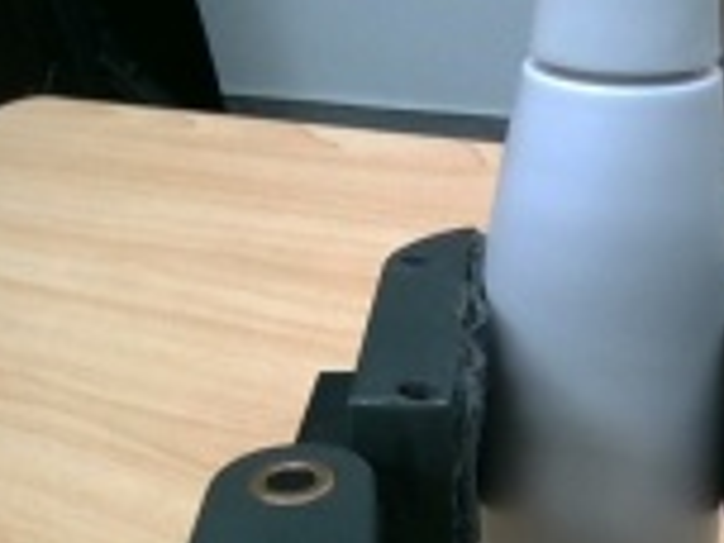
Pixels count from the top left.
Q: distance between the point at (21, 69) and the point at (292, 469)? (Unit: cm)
158.8 cm
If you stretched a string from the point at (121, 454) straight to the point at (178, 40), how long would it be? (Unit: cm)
122.3 cm
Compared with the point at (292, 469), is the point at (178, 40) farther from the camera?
yes
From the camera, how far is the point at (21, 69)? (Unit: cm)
155.8 cm
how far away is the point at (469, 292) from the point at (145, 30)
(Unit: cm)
146.1 cm
